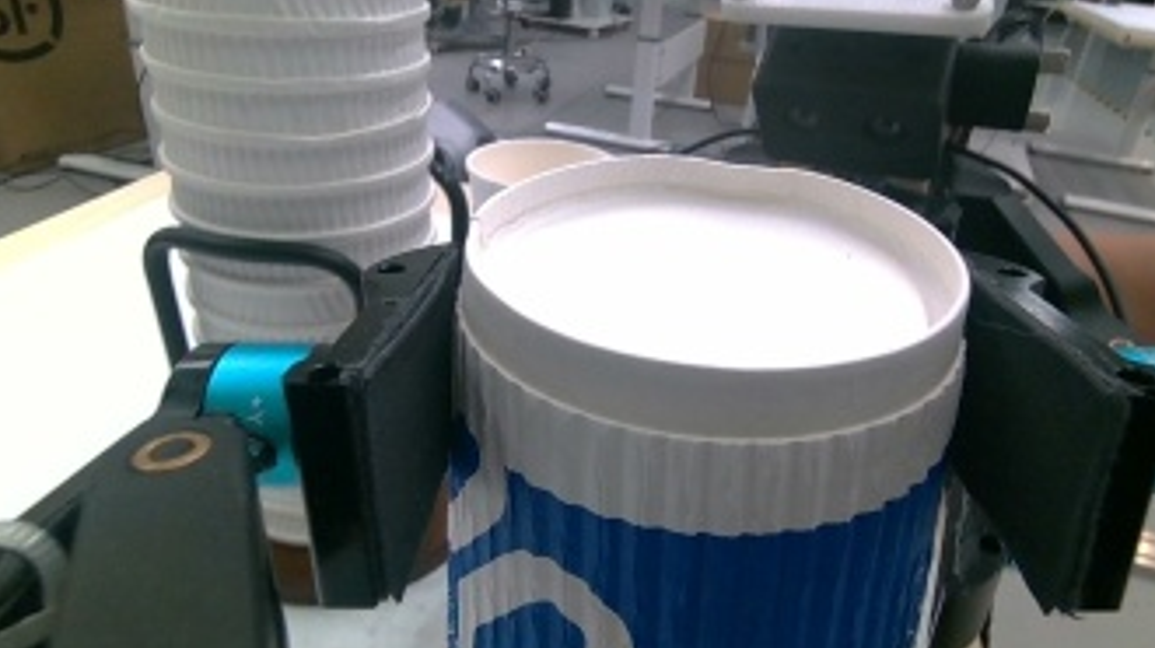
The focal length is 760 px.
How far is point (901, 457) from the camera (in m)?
0.078
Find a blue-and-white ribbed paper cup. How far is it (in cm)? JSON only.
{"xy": [712, 306], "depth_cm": 8.5}
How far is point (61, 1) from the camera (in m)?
2.071
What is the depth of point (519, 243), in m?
0.096
